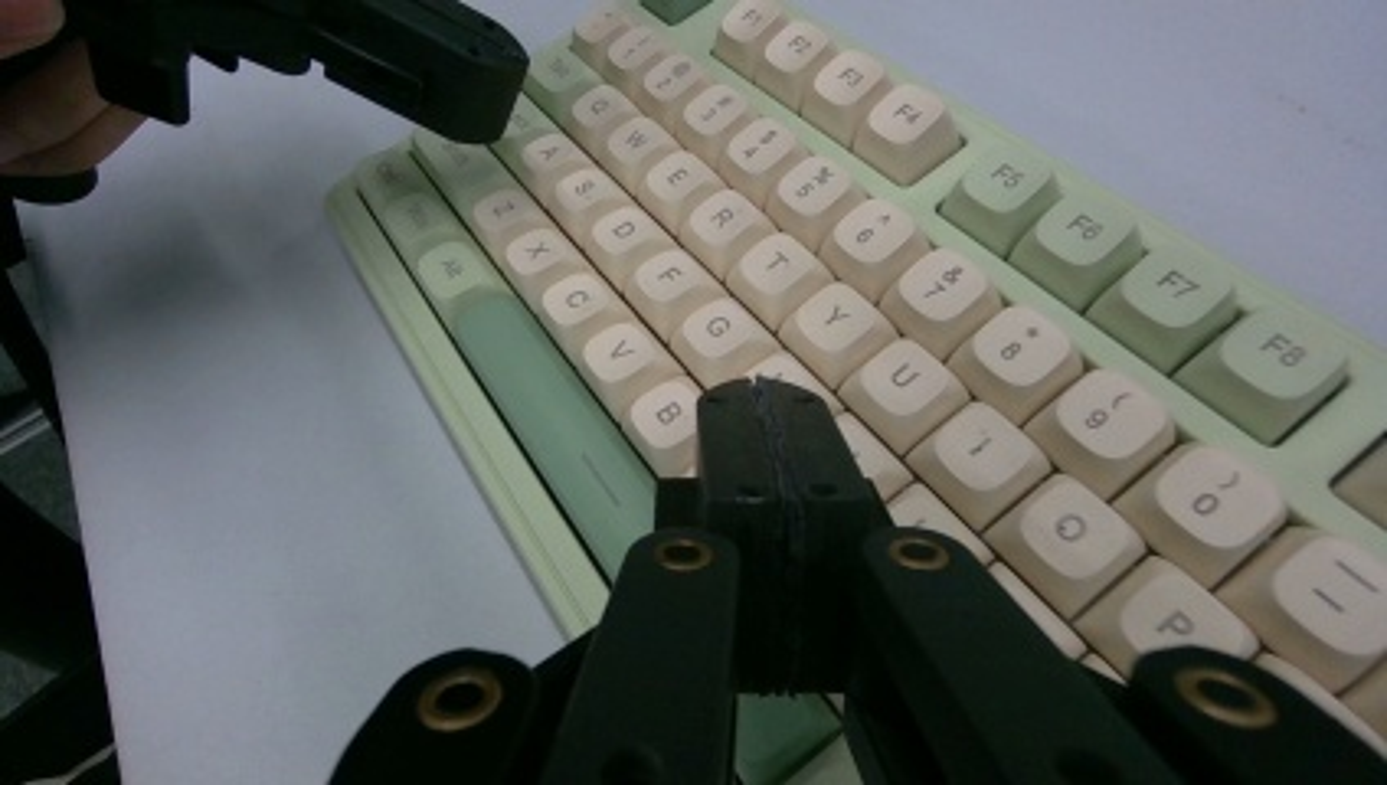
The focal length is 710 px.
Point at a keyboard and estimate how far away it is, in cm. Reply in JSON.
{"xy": [744, 210], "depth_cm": 16.1}
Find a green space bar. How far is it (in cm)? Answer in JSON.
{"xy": [600, 482], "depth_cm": 13.5}
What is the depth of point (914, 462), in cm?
12.8
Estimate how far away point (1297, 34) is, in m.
0.205
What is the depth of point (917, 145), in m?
0.157
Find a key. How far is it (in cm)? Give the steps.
Pixel: (1205, 508)
Edges: (1156, 552), (1248, 468)
Span in pixels = √((1248 - 1156)² + (552 - 468)²) = 125 px
Real span ≈ 1.9 cm
Distance = focal length × real span / span in pixels = 710 × 1.9 / 125 = 10.8 cm
